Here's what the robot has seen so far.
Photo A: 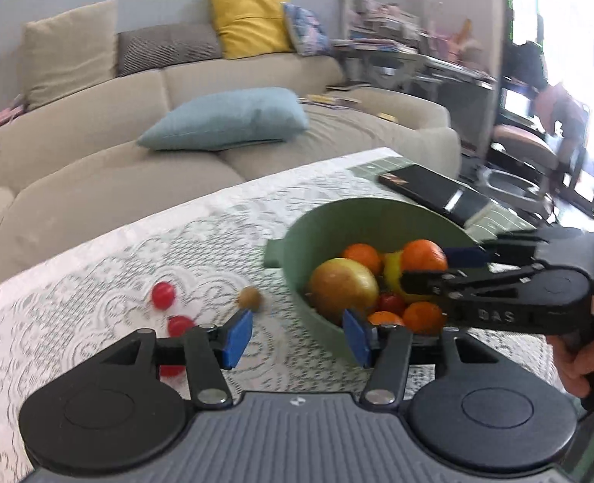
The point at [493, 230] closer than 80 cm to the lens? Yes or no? yes
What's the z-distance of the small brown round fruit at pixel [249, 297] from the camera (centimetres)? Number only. 28.1
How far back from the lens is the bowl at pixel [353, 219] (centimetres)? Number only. 32.0
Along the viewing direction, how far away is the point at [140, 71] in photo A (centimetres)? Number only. 91.7
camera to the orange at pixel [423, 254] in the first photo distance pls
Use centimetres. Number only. 20.7
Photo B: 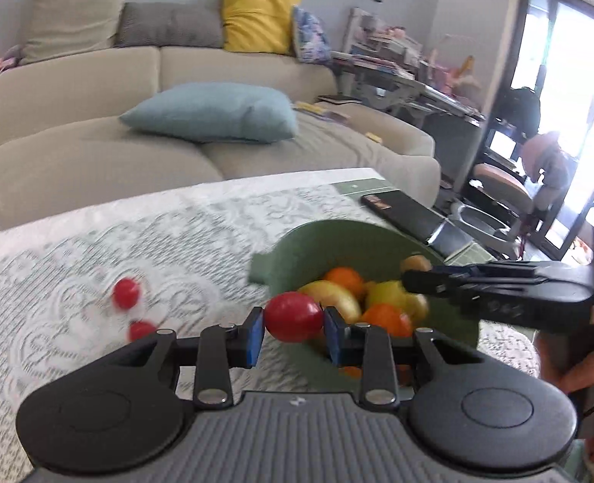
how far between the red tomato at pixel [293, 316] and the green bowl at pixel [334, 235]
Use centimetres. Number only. 17.0
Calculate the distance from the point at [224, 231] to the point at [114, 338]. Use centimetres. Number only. 21.0
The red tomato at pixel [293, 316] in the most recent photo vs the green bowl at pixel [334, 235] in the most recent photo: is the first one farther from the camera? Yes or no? no
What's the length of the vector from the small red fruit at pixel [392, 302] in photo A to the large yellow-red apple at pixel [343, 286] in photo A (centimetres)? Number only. 5.2
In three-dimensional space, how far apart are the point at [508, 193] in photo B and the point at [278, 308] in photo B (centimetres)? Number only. 161.9
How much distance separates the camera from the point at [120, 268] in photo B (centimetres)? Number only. 28.5
